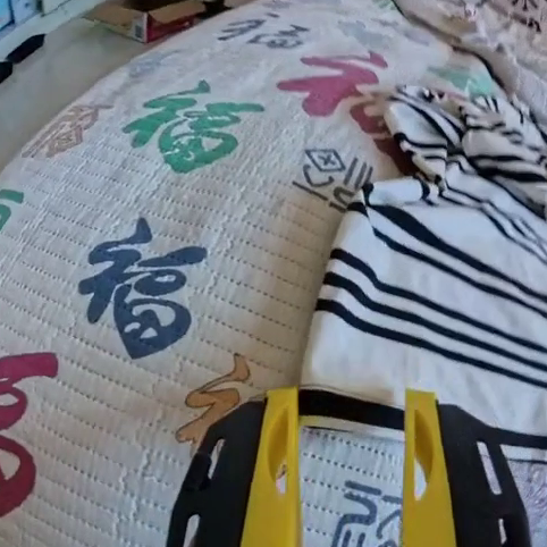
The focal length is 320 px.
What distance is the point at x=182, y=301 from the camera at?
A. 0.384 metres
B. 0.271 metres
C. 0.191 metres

C

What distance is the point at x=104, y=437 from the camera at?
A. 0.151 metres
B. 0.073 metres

A

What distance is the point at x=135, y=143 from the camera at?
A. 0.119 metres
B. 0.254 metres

B

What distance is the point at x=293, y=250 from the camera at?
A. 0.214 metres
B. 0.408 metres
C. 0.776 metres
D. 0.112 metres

A

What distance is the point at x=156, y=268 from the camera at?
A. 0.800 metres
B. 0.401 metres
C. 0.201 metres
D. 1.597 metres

C

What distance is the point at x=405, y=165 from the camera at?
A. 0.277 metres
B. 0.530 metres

A

